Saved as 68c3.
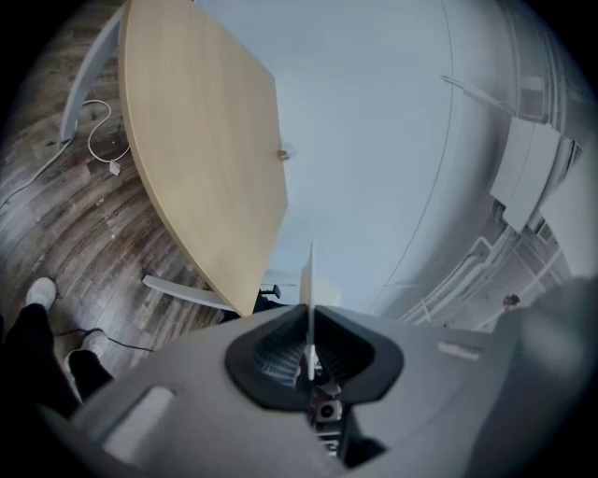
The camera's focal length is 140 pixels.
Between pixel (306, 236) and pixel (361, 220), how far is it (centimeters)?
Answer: About 58.2 centimetres
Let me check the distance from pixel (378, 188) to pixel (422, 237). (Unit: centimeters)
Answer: About 92.5 centimetres
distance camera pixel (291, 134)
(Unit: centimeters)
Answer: About 86.8 centimetres
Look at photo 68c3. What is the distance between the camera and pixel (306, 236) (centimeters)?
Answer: About 147.5 centimetres
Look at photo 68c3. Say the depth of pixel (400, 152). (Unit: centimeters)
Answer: About 87.8 centimetres
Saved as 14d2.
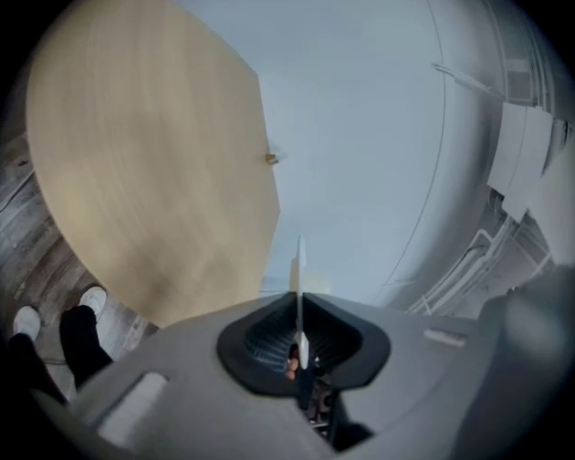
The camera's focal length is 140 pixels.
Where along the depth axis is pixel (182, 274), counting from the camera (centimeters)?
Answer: About 23.1 centimetres
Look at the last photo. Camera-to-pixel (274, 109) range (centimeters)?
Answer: About 68.0 centimetres
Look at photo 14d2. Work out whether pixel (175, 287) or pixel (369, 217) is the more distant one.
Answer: Pixel (369, 217)
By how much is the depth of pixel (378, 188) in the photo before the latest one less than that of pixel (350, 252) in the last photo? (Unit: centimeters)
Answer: 30.0 centimetres
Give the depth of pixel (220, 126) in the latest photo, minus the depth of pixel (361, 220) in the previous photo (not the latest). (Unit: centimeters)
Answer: -97.1 centimetres
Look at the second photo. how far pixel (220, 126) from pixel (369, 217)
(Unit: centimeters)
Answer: About 123.7 centimetres
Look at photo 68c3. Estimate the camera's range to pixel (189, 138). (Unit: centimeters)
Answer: About 22.4 centimetres
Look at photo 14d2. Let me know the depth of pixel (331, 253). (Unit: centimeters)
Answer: About 141.4 centimetres
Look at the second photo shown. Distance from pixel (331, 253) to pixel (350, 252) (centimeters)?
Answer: About 20.3 centimetres
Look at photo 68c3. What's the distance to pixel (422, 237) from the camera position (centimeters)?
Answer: About 139.3 centimetres
